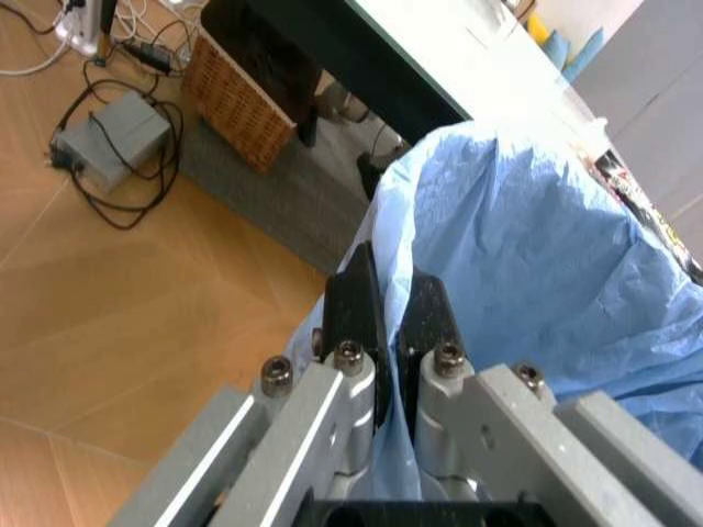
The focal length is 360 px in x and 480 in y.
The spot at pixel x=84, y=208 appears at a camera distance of 82.4 centimeters.
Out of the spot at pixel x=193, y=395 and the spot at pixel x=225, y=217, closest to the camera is the spot at pixel x=193, y=395.
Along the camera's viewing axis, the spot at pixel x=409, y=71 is 24.1 centimeters out.
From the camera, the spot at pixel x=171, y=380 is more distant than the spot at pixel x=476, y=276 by 57.2 centimeters.
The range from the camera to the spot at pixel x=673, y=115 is 128.7 centimeters.
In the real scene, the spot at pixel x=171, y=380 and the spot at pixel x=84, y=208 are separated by 37.6 centimeters, point to point.
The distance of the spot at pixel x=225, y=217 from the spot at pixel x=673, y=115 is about 160.5 centimeters.
